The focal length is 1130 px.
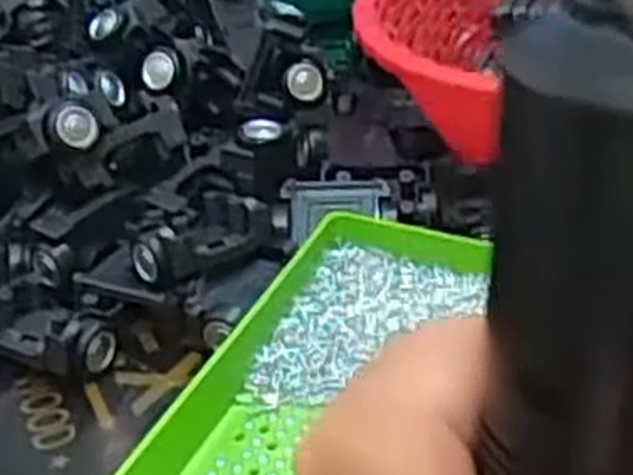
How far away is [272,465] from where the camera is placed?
0.43 m

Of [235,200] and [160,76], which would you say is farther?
[160,76]

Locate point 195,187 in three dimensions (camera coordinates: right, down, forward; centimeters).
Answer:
(-5.9, -2.5, 55.6)

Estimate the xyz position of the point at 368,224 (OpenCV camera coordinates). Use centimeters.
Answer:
(2.3, -0.6, 50.6)

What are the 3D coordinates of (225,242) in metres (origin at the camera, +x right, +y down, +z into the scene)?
(-0.041, 0.002, 0.514)

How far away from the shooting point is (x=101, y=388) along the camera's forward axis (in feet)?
1.60

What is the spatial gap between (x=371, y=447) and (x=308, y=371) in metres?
0.31

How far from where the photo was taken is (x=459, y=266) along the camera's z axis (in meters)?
0.50

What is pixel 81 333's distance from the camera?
0.48m

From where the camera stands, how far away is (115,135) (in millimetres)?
540

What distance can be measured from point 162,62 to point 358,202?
0.12 metres

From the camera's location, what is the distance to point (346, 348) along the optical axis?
18.24 inches

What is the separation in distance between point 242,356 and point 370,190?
0.386 ft

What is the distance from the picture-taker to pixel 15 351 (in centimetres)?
49.5

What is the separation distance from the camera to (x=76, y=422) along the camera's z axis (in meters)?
0.47

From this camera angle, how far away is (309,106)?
585mm

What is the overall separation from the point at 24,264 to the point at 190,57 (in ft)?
0.44

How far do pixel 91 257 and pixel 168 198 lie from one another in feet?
0.15

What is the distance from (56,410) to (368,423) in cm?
34.9
